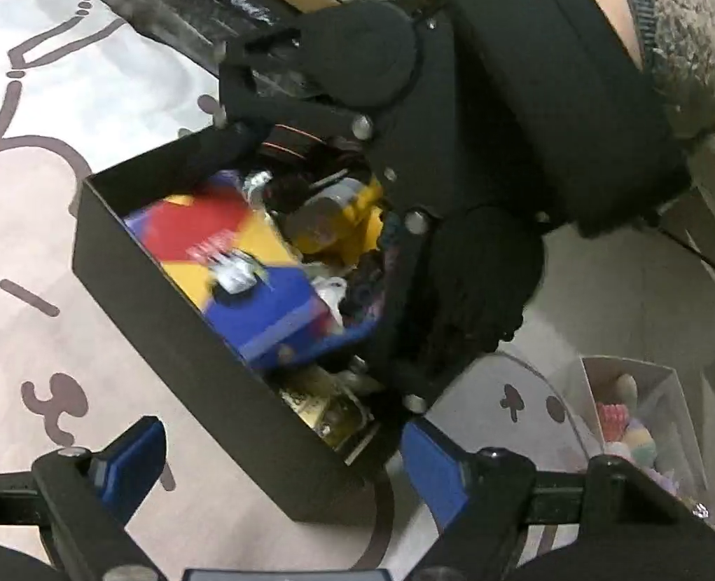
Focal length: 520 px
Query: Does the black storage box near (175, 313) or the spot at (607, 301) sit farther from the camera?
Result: It's the spot at (607, 301).
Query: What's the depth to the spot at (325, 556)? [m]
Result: Maybe 0.236 m.
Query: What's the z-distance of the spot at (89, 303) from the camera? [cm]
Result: The camera is 24.0 cm from the spot at (89, 303).
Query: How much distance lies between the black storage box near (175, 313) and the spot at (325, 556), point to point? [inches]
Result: Just about 5.6 in.
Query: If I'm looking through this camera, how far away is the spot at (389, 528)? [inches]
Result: Maybe 10.3 in.
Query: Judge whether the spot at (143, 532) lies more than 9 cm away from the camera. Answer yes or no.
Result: yes
